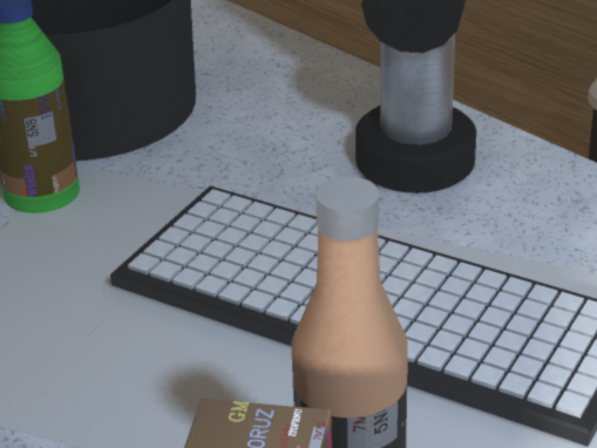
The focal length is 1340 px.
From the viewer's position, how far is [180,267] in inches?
37.67

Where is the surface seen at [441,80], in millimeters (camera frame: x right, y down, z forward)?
(110, -110, 1026)

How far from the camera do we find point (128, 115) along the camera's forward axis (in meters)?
1.10

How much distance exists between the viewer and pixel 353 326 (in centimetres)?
65.9

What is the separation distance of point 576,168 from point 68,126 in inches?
15.91

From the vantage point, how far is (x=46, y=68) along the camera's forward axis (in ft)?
3.26

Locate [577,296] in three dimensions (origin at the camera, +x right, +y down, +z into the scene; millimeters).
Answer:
(192, 50, 919)

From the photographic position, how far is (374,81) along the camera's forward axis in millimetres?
1211

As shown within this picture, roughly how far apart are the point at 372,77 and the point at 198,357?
16.04 inches

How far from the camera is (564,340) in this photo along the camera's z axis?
0.88 m

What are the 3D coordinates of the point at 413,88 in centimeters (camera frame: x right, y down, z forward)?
(8.8, -10.3, 102.4)

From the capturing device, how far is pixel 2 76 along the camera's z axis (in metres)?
0.99

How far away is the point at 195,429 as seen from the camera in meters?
0.60

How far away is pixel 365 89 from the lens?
1.20 meters
